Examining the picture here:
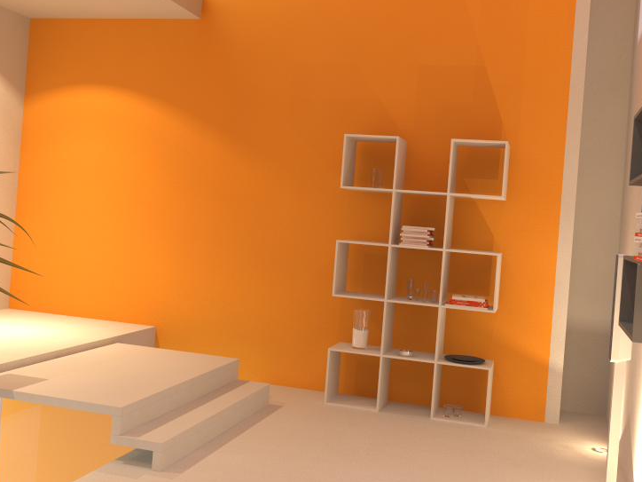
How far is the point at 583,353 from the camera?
620 cm

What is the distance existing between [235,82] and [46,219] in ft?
6.91

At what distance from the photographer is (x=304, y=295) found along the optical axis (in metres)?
6.30

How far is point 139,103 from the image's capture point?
6.68 m

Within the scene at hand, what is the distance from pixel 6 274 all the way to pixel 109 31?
7.64ft

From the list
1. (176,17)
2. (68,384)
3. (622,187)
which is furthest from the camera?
(176,17)

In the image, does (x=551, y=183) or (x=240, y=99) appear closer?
(x=551, y=183)

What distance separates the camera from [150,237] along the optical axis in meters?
6.66

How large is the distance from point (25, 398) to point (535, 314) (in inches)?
139

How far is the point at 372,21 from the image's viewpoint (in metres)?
6.12

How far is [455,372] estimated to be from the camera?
19.6 ft

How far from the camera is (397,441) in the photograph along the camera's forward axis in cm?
501

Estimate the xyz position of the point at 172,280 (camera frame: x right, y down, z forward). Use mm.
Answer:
(-1246, 326, 6610)

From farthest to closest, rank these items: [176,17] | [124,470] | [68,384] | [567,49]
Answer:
[176,17], [567,49], [68,384], [124,470]

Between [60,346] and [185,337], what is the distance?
131 centimetres

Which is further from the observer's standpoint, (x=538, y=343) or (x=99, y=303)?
(x=99, y=303)

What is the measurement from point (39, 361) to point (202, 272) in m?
1.72

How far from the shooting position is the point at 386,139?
5838 mm

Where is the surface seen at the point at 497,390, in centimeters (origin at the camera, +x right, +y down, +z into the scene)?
(131, 111, 589)

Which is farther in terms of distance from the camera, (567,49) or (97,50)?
(97,50)

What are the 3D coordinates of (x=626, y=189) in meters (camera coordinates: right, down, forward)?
(2.20, -0.37, 5.66)

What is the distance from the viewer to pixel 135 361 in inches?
212

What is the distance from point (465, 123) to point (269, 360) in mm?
2437
